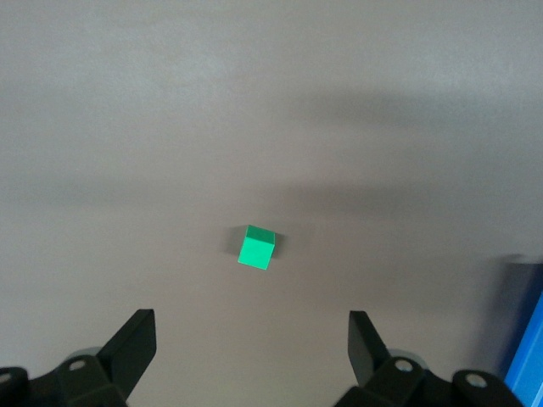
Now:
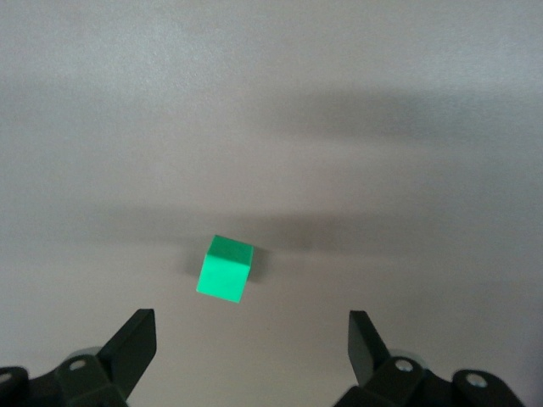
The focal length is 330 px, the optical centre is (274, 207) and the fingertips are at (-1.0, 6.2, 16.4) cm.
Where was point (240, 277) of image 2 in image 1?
[267, 252]
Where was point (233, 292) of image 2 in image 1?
[262, 262]
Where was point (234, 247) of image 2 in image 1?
[263, 232]
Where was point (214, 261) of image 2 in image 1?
[251, 241]
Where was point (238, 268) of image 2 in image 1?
[266, 245]
